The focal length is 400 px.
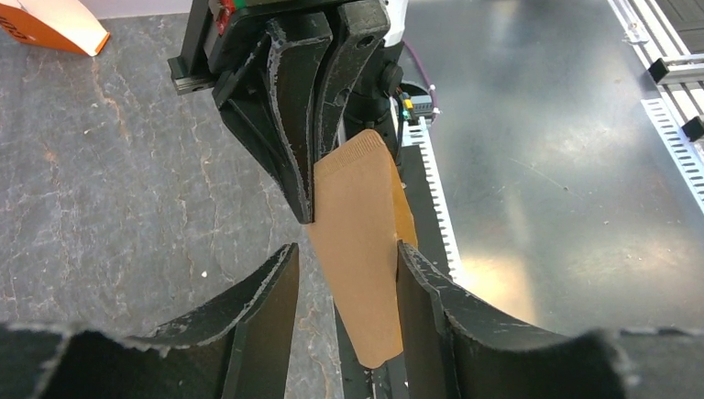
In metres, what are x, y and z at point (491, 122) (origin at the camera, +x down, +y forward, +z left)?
(-0.113, 0.579, -0.204)

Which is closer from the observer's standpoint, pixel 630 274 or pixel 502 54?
pixel 630 274

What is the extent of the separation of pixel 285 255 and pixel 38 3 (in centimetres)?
66.7

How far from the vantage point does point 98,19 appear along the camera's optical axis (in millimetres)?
662

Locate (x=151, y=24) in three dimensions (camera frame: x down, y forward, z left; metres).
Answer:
(-0.293, 0.658, 0.336)

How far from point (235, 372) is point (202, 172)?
0.51 meters

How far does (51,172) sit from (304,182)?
50.7cm

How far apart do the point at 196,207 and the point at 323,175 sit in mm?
370

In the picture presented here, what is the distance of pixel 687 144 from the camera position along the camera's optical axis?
0.57 metres

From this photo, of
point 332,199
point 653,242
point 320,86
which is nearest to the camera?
point 320,86

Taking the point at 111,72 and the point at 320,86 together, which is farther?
the point at 111,72

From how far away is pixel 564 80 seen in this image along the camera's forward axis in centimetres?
61.8

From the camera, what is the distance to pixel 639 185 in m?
0.54

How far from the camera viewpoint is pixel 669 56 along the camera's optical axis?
25.29 inches

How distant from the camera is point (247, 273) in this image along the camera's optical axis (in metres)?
0.48

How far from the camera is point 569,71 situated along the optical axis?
24.65 inches

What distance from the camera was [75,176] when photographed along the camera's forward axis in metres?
0.53

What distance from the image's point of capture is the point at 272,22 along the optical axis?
0.13 metres

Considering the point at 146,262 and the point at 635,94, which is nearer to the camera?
the point at 146,262

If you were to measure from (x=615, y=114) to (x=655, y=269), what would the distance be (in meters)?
0.24

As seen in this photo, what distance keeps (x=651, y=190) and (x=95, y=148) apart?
76.8 centimetres

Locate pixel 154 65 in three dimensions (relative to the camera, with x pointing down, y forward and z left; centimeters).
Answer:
(-21.1, 61.8, 31.1)

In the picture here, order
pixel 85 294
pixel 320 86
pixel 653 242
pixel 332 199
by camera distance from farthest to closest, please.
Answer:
pixel 653 242
pixel 85 294
pixel 332 199
pixel 320 86
